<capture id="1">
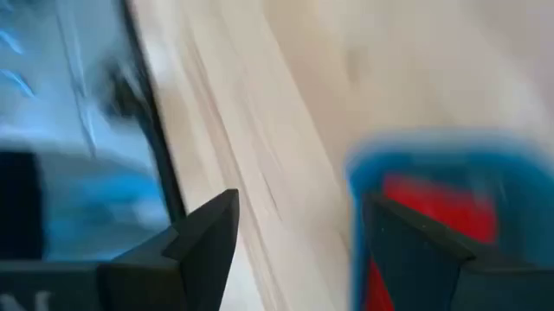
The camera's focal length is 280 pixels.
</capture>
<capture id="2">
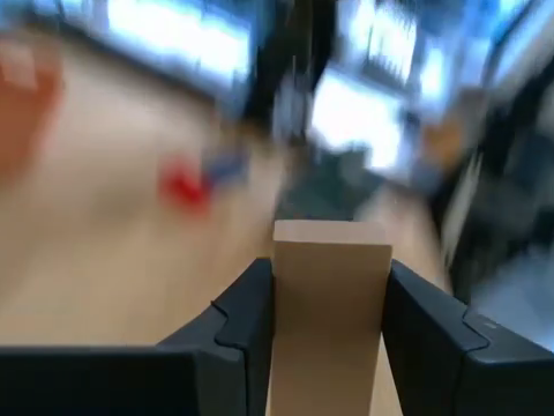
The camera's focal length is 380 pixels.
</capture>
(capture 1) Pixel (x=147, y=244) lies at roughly 0.064 meters from the camera.
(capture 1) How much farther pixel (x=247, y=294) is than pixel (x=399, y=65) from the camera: 0.066 meters.
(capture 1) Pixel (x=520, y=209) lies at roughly 0.173 meters from the camera.
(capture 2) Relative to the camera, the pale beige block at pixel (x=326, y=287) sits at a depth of 0.095 meters.
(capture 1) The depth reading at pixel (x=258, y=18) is 0.279 meters.
